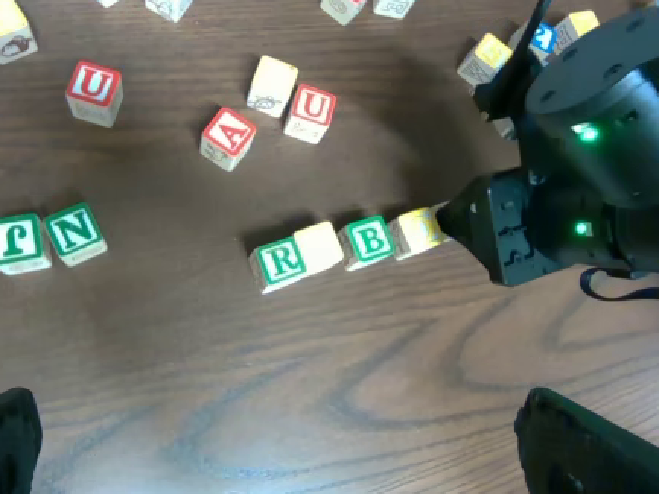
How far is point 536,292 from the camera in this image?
0.43 m

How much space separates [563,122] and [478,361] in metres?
0.24

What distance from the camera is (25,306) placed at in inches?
12.10

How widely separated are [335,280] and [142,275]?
143 mm

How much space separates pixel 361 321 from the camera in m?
0.38

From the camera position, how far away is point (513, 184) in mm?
305

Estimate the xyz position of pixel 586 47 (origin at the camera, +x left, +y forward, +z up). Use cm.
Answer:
(-11.2, 22.8, 8.7)

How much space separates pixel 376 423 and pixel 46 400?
22.6 centimetres

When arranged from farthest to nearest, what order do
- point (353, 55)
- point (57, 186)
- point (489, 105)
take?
point (353, 55) → point (57, 186) → point (489, 105)

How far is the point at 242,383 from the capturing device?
341mm

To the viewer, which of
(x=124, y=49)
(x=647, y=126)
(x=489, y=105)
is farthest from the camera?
(x=124, y=49)

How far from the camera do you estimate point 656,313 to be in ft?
1.54

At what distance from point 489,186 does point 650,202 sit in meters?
0.10

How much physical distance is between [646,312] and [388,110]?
0.945ft

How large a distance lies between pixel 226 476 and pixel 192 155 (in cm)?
23.0

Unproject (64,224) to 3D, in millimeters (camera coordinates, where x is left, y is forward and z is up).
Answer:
(169, 299, 15)

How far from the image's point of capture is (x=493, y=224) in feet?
0.99

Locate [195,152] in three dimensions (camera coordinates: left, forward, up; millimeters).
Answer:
(103, 370, 72)

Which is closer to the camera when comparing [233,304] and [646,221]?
[646,221]

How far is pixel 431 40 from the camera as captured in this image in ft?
1.54

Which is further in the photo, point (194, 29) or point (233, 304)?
point (194, 29)

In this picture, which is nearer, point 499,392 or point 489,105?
point 489,105

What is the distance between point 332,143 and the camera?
0.41 m
